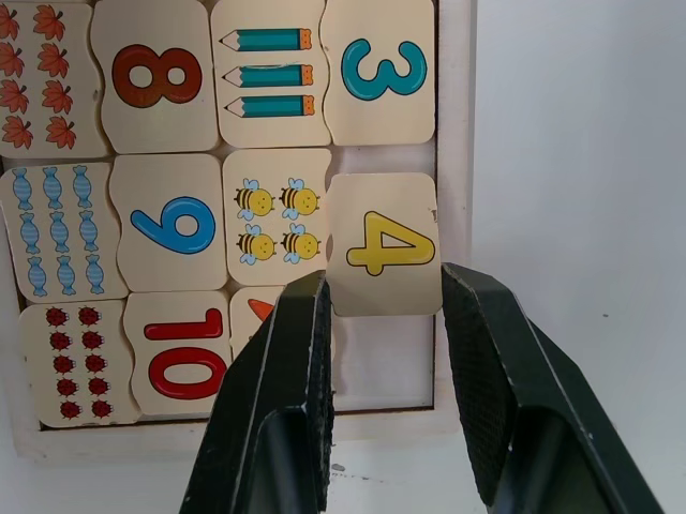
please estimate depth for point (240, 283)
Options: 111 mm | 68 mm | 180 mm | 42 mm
111 mm
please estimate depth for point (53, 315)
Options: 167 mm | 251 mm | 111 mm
111 mm
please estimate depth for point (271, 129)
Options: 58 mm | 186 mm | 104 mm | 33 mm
104 mm
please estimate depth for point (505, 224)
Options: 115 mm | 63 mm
115 mm
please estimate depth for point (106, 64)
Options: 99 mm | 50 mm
99 mm
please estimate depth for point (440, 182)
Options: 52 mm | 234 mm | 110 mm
110 mm
